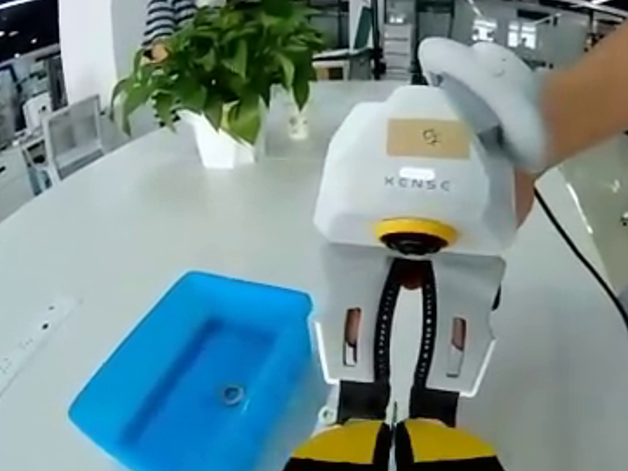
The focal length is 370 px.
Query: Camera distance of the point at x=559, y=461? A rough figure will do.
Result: The point at x=559, y=461 sits about 16 centimetres away.
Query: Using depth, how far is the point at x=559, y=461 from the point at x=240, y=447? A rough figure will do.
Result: Around 20 centimetres.
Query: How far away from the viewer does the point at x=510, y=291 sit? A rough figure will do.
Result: I'd say 31 centimetres.
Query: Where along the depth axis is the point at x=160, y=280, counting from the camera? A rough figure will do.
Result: 39 centimetres or so.
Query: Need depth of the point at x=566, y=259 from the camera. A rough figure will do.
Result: Its depth is about 34 centimetres.
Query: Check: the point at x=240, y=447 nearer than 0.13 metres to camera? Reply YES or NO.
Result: NO
